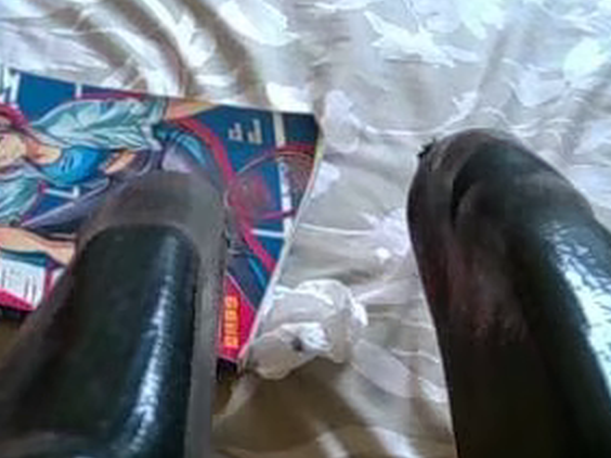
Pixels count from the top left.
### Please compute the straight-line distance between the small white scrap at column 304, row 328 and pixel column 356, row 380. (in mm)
38 mm

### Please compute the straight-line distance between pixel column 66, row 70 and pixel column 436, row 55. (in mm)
233 mm

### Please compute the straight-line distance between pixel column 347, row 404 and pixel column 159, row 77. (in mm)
247 mm

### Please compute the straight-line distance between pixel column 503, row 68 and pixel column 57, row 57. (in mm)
281 mm

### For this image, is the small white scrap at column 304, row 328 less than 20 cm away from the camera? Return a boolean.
false

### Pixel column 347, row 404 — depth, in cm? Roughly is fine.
41 cm

